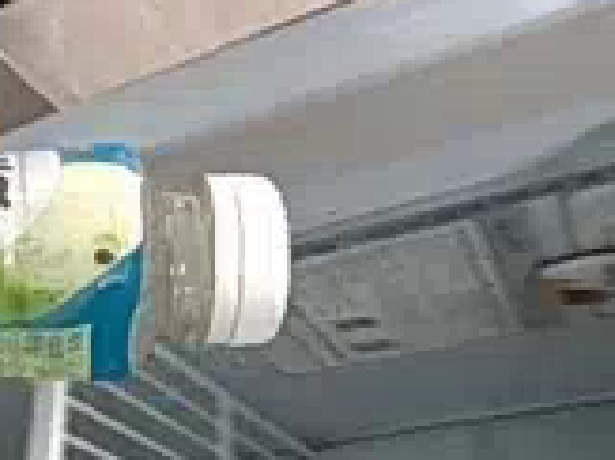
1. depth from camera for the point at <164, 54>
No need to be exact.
1865 mm.
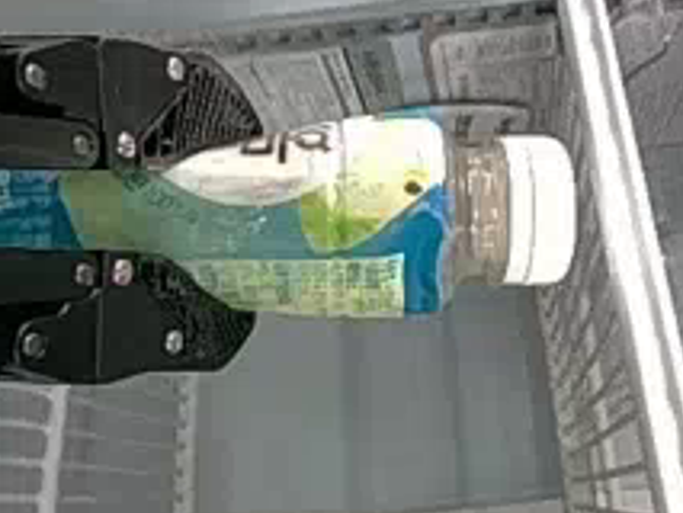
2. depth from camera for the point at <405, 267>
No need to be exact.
140 mm.
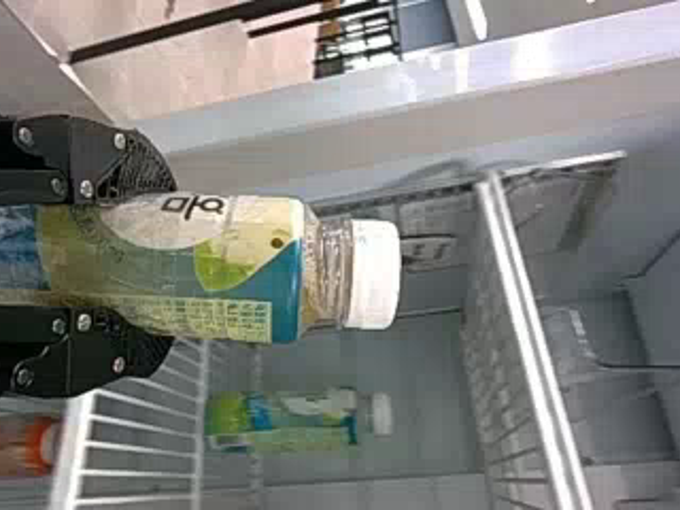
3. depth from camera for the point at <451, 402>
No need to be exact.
578 mm.
